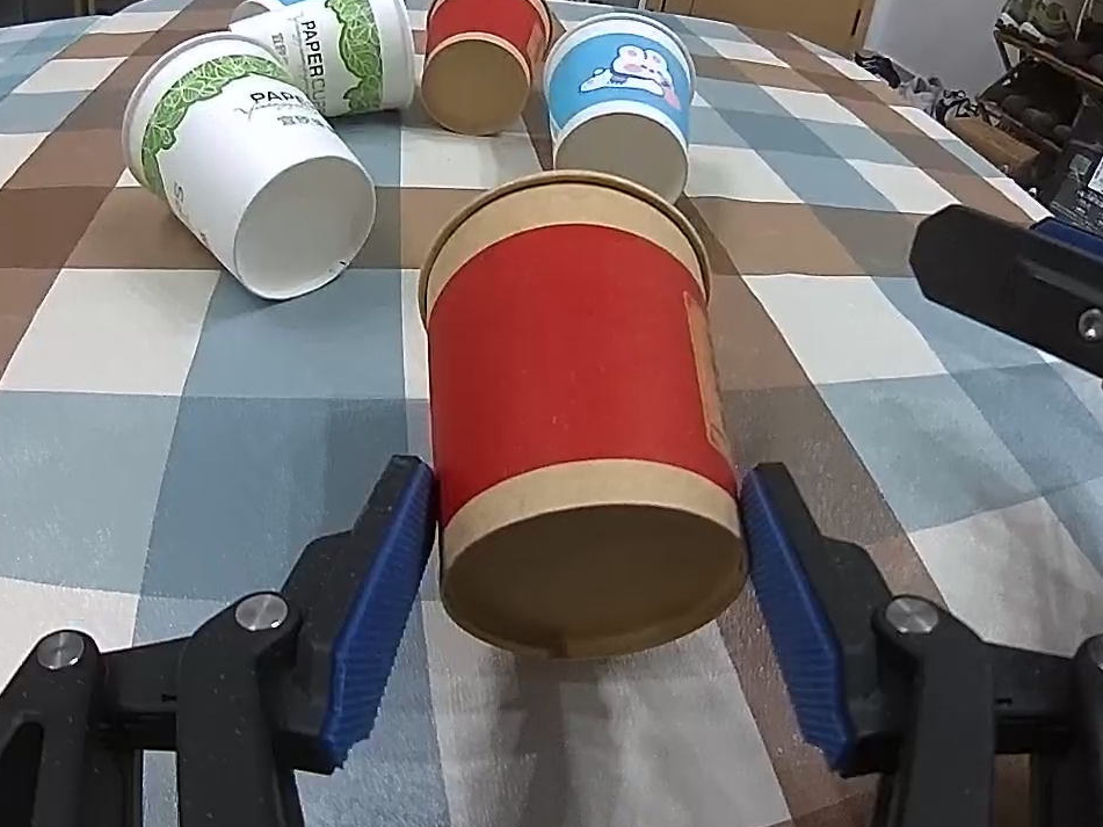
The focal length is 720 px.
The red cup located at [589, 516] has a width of 54 millimeters.
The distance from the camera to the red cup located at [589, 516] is 104 millimeters.
